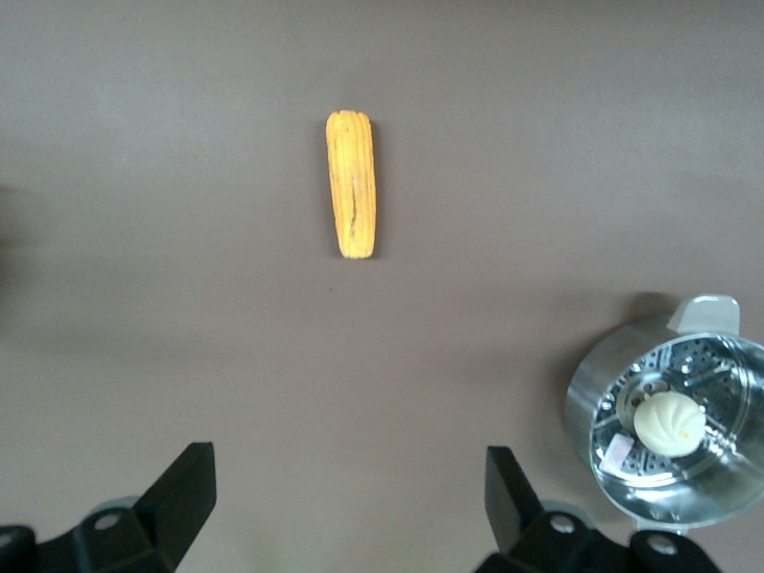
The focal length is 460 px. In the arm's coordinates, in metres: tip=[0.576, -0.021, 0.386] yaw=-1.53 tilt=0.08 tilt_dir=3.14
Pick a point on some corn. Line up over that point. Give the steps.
Corn: pixel (349, 128)
Spot straight below the gripper: (373, 275)
Offset right in the picture ~ -0.022 m
Offset up in the picture ~ 0.160 m
Picture right, in the arm's axes = (cos(yaw), sin(yaw)) = (cos(-1.53), sin(-1.53)) = (0.041, -0.999)
Picture up, in the arm's axes = (-sin(yaw), cos(yaw)) = (0.999, 0.041)
Move = offset right * picture right + offset up * picture up = -0.022 * (0.041, -0.999) + 0.160 * (0.999, 0.041) = (0.159, 0.029) m
New position = tip + move = (0.576, -0.021) + (0.159, 0.029) = (0.735, 0.008) m
Distance to move = sqrt(0.159**2 + 0.029**2) = 0.162 m
Lined up before the move (within 0.02 m)? 0.162 >= 0.02, so no
